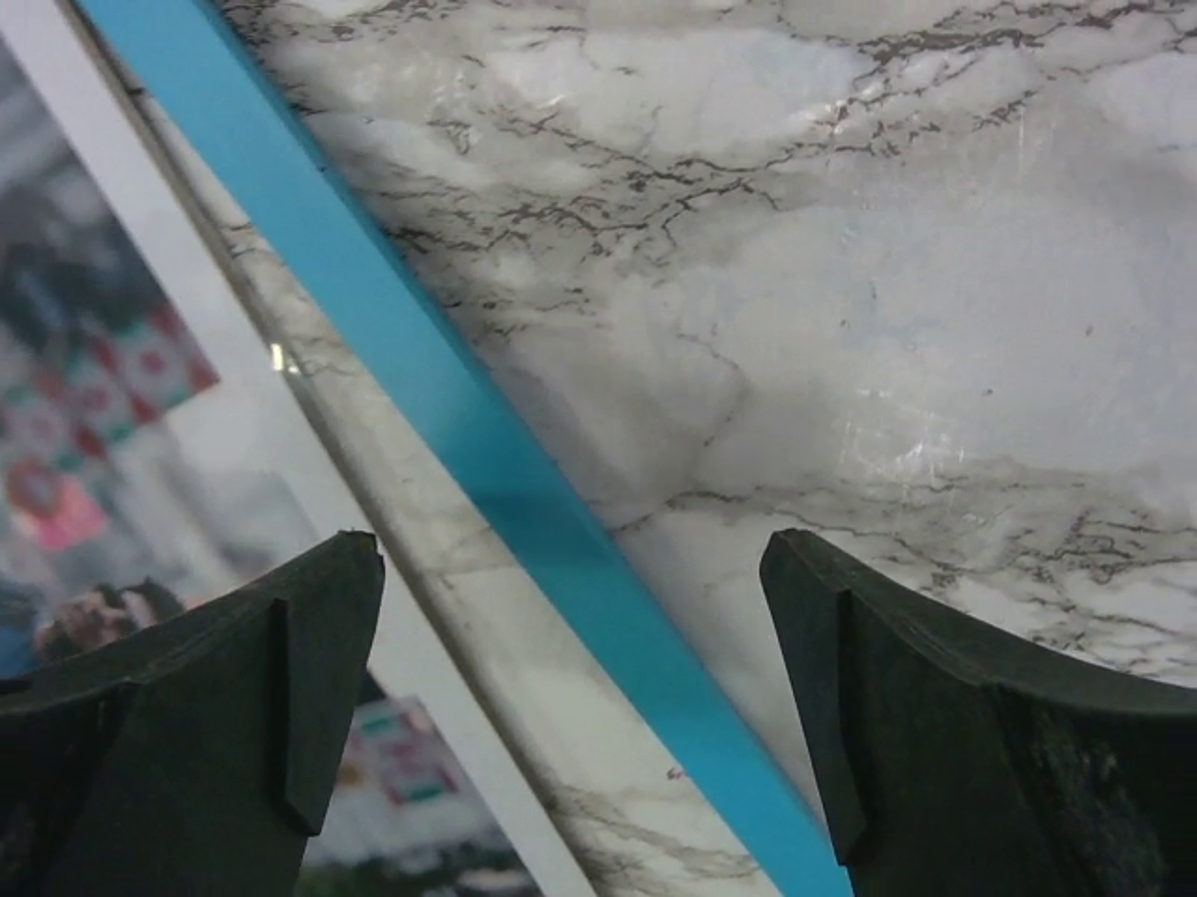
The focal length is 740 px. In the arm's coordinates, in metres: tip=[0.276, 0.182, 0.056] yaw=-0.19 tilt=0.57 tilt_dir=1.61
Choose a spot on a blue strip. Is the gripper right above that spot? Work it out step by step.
Blue strip: pixel (180, 47)
Spot straight below the gripper: (603, 478)
Error right in the image: about -0.082 m
Error up in the image: about 0.098 m
Image right, in the arm's axes = (cos(yaw), sin(yaw)) = (cos(-0.19), sin(-0.19)) = (0.982, -0.189)
Image up, in the arm's axes = (-sin(yaw), cos(yaw)) = (0.189, 0.982)
Move = error right * image right + error up * image up = -0.082 * (0.982, -0.189) + 0.098 * (0.189, 0.982) = (-0.062, 0.112) m
Target = tip + move = (0.276, 0.182) + (-0.062, 0.112) = (0.214, 0.294) m
Length of the move = sqrt((-0.062)^2 + 0.112^2) = 0.128 m
Lined up (within 0.02 m)? 0.128 >= 0.02, so no
